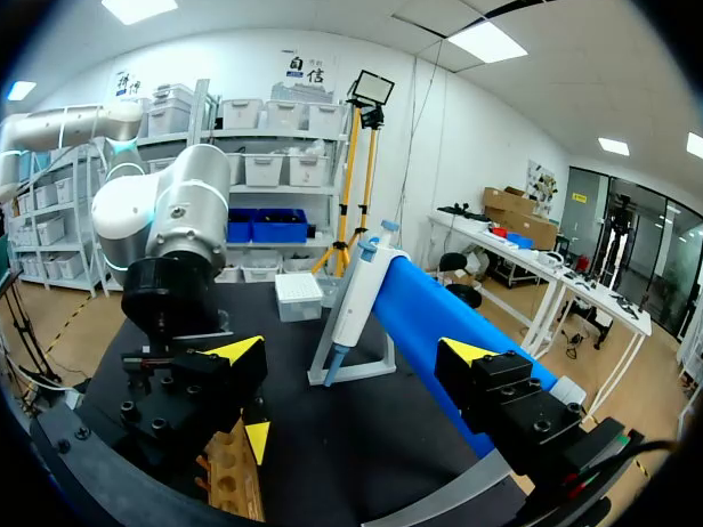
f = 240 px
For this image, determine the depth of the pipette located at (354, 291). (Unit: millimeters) That's 244 millimeters.
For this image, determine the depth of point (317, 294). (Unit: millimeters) That's 556 millimeters.
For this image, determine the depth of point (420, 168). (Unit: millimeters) That's 2473 millimeters.
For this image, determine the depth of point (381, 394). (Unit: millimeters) That's 378 millimeters.
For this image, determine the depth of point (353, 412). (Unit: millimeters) That's 337 millimeters.
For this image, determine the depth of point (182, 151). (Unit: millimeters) That's 1604 millimeters.
